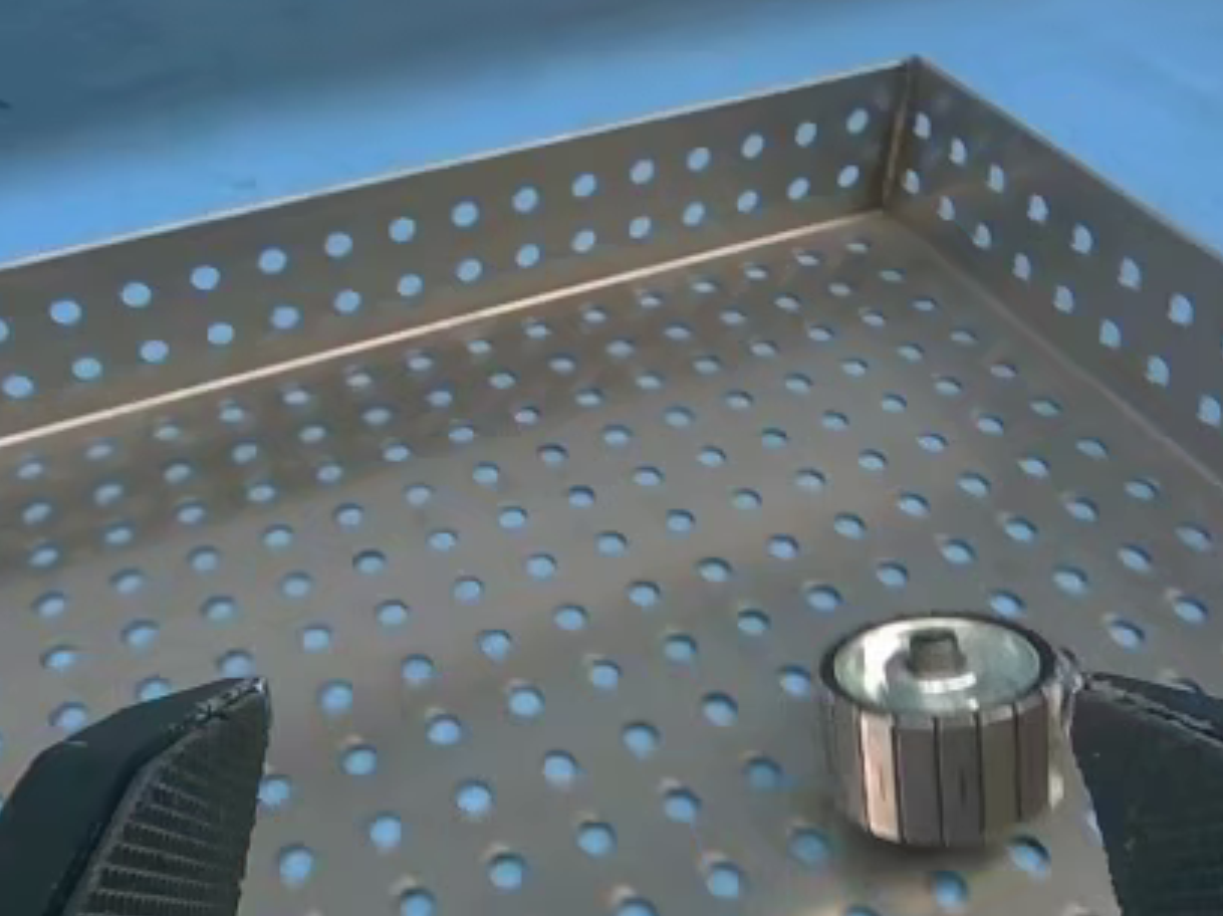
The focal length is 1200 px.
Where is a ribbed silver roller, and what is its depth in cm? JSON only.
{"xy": [944, 709], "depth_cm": 18.1}
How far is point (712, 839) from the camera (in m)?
0.199
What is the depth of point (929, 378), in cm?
27.9
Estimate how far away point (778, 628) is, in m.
0.231
